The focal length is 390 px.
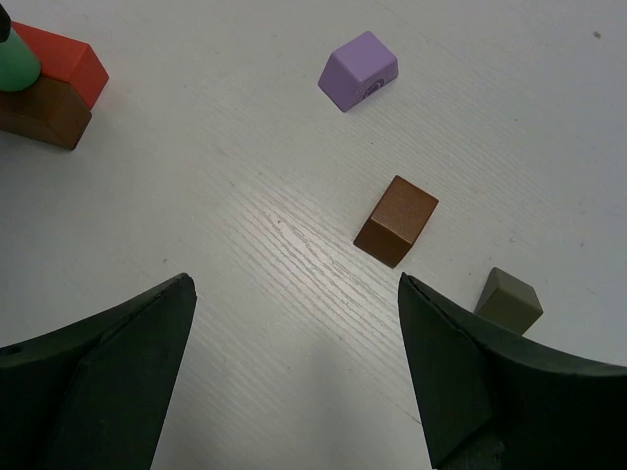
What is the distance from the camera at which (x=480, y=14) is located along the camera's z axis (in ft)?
1.011

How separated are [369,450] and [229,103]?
232 millimetres

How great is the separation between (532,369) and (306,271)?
0.177m

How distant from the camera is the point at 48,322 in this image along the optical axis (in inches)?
8.50

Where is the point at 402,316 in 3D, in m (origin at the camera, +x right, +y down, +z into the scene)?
(0.033, 0.030, 0.145)

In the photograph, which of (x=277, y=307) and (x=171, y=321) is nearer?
(x=171, y=321)

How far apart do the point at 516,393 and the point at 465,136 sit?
24.1 cm

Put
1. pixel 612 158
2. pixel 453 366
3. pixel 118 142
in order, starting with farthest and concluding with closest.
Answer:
pixel 612 158
pixel 118 142
pixel 453 366

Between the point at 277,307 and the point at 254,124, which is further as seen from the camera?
the point at 254,124

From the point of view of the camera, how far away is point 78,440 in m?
0.076

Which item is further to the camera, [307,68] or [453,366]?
[307,68]

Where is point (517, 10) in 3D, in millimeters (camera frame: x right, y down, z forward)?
(163, -179, 312)

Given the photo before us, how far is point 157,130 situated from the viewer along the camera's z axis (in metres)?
0.257

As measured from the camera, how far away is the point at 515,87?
290 millimetres

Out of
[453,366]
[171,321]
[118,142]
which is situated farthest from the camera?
[118,142]

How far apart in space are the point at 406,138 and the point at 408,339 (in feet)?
0.565

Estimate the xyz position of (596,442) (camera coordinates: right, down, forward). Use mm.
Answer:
(37, 27, 51)

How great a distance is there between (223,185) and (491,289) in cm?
17.5

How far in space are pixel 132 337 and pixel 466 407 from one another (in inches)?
3.20

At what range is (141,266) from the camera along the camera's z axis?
0.752 feet

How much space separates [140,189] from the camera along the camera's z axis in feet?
0.800

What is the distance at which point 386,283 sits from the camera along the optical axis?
0.780ft

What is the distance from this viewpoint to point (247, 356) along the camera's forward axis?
0.718ft
